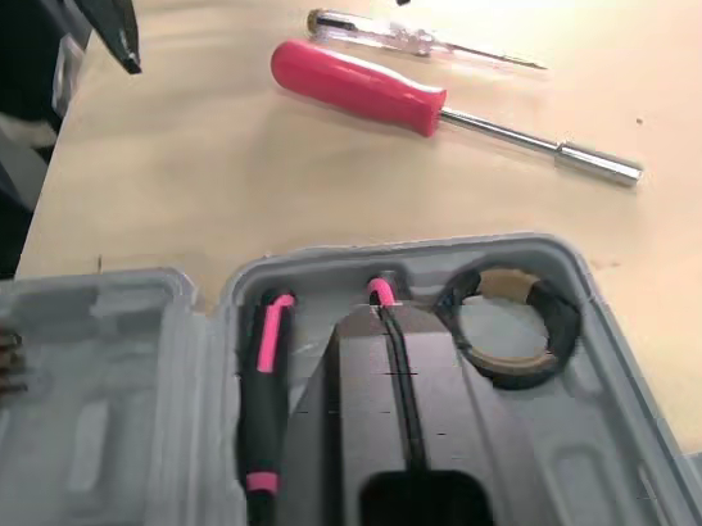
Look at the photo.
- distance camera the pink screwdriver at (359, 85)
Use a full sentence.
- The z-distance from the camera to the pink screwdriver at (359, 85) is 23.2 centimetres.
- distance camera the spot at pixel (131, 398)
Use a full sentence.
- The z-distance from the camera to the spot at pixel (131, 398) is 15.5 centimetres.
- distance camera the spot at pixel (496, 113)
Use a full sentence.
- The z-distance from the camera to the spot at pixel (496, 113) is 24.7 centimetres.
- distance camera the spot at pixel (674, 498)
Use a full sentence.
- The z-distance from the camera to the spot at pixel (674, 498) is 12.5 centimetres.
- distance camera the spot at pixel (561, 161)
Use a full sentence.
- The z-distance from the camera to the spot at pixel (561, 161) is 22.5 centimetres.
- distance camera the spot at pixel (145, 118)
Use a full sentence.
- The z-distance from the camera to the spot at pixel (145, 118) is 25.3 centimetres.
